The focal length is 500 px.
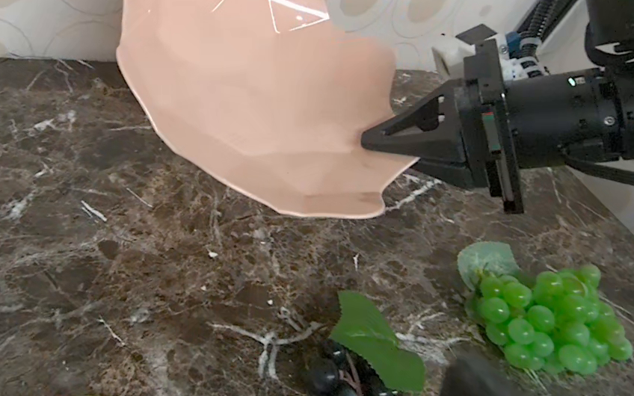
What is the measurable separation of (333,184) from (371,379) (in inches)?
4.97

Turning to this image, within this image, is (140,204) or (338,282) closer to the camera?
(140,204)

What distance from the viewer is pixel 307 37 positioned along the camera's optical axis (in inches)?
17.95

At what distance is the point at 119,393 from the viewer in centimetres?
32.6

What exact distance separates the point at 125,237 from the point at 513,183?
0.282 m

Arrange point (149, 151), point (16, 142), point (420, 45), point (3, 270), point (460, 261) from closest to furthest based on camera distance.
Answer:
point (3, 270)
point (16, 142)
point (149, 151)
point (460, 261)
point (420, 45)

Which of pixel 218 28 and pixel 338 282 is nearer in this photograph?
pixel 218 28

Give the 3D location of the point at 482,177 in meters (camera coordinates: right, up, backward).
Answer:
(0.107, 0.017, -0.381)

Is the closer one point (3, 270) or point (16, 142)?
point (3, 270)

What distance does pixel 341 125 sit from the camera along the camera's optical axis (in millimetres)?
430

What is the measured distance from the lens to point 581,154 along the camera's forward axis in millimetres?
357

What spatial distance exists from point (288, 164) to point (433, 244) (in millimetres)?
209

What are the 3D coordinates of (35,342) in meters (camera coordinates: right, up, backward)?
(-0.184, -0.089, -0.315)

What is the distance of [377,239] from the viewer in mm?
522

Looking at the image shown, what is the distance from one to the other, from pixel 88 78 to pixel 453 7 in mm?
519

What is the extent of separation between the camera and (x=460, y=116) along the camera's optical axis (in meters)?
0.353

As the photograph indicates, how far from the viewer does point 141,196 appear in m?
0.420

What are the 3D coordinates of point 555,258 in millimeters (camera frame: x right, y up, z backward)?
(239, -51, -623)

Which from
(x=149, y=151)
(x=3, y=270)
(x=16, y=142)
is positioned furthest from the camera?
(x=149, y=151)

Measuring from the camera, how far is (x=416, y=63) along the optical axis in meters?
0.793

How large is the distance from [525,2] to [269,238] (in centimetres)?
57.7

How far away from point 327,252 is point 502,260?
16.7 centimetres

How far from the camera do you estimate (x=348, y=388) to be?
14.50 inches
